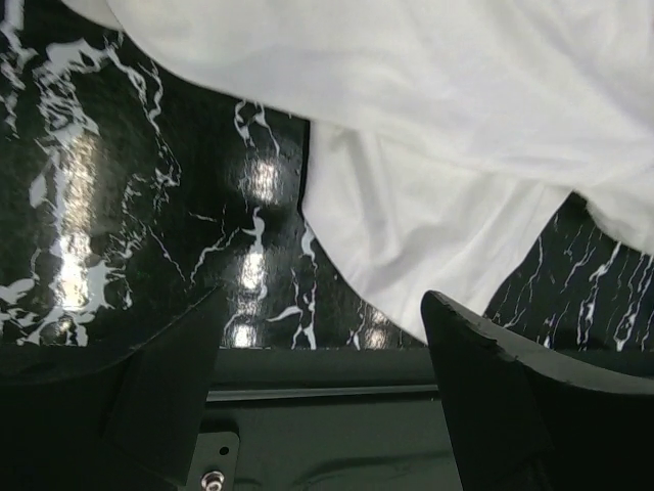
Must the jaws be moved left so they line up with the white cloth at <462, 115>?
No.

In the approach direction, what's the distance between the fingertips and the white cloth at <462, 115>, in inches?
Around 6.5 in.

